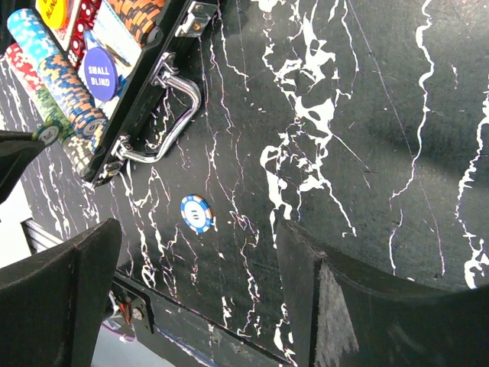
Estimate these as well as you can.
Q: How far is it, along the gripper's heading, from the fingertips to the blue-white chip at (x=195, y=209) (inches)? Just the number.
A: 4.4
